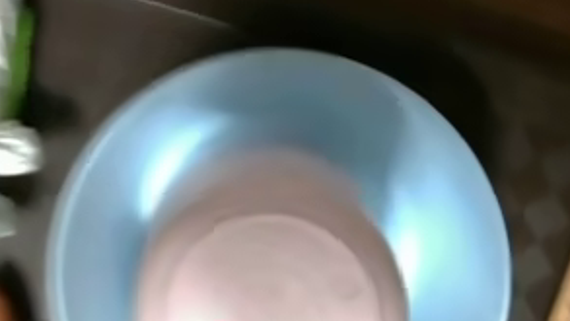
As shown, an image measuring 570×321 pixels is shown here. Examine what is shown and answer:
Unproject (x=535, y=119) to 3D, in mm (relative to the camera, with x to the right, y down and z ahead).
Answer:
(81, -13, 217)

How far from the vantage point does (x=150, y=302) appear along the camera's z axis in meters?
0.12

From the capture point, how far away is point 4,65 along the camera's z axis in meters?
0.19

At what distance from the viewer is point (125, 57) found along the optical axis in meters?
0.21

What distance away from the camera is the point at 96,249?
0.561 feet

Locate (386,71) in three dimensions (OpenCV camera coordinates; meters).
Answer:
(0.032, -0.029, 0.214)

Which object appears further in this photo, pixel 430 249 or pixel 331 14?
pixel 331 14

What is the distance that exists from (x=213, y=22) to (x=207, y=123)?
5.2cm

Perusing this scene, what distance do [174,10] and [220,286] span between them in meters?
0.12

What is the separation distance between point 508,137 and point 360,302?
4.39 inches

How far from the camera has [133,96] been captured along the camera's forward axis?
20.9 centimetres

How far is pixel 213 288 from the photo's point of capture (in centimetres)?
12.4

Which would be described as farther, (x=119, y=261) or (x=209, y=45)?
(x=209, y=45)

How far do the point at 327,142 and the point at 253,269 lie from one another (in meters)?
0.06

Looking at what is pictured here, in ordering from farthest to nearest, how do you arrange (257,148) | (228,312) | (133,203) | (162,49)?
(162,49), (133,203), (257,148), (228,312)

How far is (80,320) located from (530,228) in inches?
5.76

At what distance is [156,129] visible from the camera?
6.68 inches

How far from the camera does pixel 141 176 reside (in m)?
0.18

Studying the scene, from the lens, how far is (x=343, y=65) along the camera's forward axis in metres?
0.17

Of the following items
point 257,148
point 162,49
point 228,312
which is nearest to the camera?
point 228,312

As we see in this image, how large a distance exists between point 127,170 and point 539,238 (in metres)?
0.14

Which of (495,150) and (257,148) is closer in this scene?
(257,148)

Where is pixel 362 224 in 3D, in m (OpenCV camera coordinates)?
(0.015, 0.013, 0.132)
